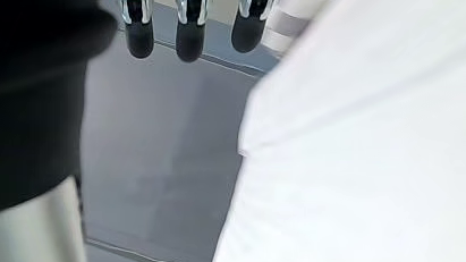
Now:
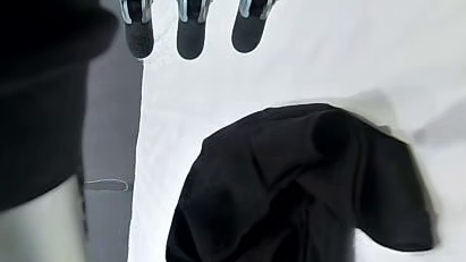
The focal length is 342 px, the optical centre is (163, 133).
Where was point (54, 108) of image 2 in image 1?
on the gripper
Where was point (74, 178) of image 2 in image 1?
on the gripper
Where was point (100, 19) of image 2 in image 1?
on the gripper
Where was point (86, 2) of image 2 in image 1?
on the gripper
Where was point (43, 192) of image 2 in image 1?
on the gripper
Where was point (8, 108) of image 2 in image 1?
on the gripper
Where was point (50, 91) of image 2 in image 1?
on the gripper
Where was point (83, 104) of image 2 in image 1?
on the gripper
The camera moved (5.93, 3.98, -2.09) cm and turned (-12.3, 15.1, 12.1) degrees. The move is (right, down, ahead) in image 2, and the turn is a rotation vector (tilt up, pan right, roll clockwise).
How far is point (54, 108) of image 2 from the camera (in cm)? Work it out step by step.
Match in image 1: it moves with the camera, so can't triangulate
Depth ≈ 5.6 cm
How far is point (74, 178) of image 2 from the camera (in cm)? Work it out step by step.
Match in image 1: it moves with the camera, so can't triangulate
Depth ≈ 6.6 cm
